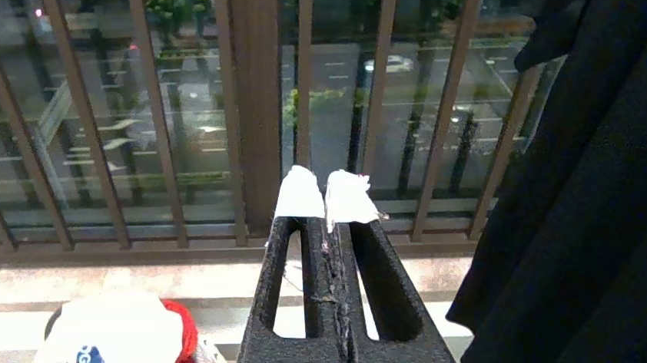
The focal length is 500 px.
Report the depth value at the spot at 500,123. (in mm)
Maybe 951 millimeters.
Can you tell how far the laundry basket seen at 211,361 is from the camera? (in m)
Looks like 0.862 meters.
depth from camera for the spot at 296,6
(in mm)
Close to 766 millimeters.
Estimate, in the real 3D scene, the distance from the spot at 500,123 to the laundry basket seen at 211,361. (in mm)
675 millimeters
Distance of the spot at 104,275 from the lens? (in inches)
The camera is 41.6 inches from the spot at 104,275.
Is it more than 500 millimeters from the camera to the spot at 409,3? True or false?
true
